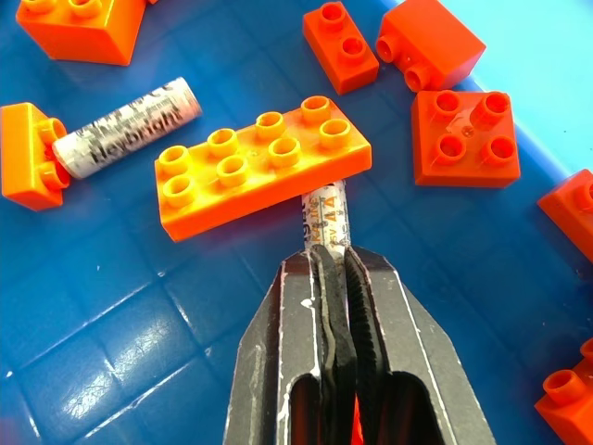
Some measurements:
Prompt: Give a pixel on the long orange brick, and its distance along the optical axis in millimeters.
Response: (x=263, y=165), 106 mm

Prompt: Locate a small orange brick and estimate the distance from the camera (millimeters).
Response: (x=24, y=153), 110 mm

